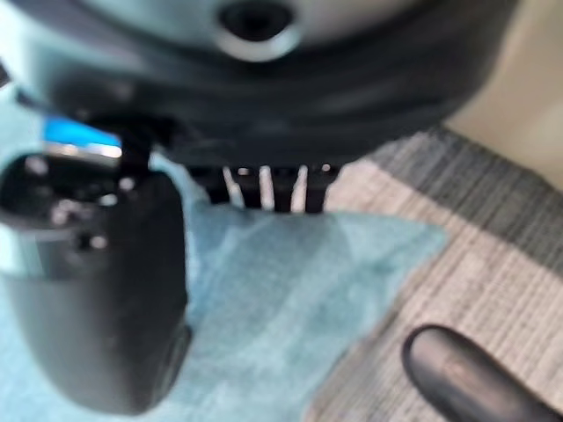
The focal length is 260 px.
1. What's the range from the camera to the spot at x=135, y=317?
Approximately 7.5 cm.
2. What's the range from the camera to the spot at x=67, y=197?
Approximately 6.0 cm.
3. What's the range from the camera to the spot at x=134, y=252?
Approximately 6.7 cm.
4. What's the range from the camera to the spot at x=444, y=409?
Approximately 17.3 cm.
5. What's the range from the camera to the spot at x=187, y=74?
Approximately 4.8 cm.
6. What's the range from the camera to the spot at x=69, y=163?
Approximately 6.1 cm.
